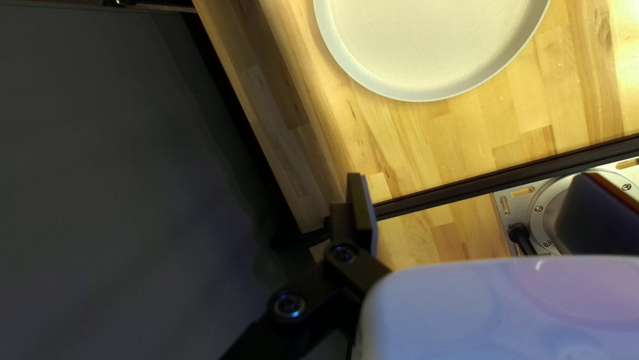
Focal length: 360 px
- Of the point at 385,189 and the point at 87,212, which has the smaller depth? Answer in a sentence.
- In the comparison between the point at 385,189 and the point at 87,212, the closer to the camera is the point at 87,212.
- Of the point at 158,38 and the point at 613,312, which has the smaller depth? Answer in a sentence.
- In the comparison between the point at 158,38 and the point at 613,312, the closer to the camera is the point at 613,312.
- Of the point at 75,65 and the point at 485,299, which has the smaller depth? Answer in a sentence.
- In the comparison between the point at 75,65 and the point at 485,299, the closer to the camera is the point at 485,299.
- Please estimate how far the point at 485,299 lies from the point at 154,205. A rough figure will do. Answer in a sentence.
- The distance separating the point at 485,299 and the point at 154,205 is roughly 44 cm.
